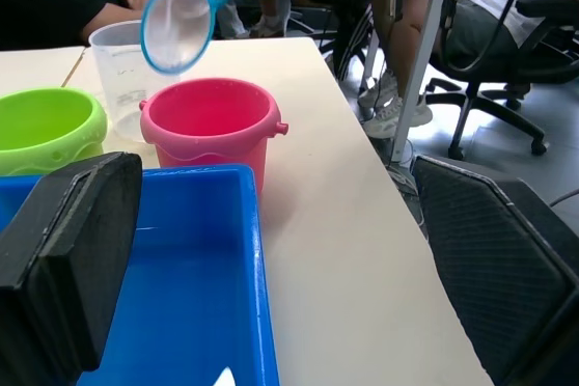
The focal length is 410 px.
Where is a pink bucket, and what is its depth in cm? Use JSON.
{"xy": [199, 121], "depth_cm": 37.3}
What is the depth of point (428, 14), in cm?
118.4
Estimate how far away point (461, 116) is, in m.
1.57
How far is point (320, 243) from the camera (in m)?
0.33
